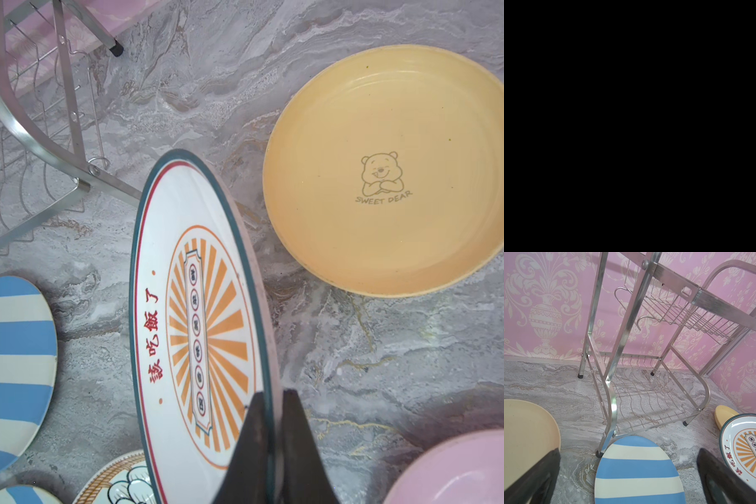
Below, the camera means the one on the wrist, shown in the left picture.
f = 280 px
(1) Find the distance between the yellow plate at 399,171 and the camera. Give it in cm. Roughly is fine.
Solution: 23 cm
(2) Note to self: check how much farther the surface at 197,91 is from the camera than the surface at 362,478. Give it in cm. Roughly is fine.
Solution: 12 cm
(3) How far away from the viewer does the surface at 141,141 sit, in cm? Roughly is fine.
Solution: 35 cm
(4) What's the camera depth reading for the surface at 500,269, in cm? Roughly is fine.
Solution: 20 cm
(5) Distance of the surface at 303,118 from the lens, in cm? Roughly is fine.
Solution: 26 cm
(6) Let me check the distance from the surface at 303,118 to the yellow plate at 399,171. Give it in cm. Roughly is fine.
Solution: 10 cm
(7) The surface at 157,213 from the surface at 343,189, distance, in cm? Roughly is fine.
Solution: 16 cm
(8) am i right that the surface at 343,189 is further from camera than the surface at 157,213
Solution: Yes
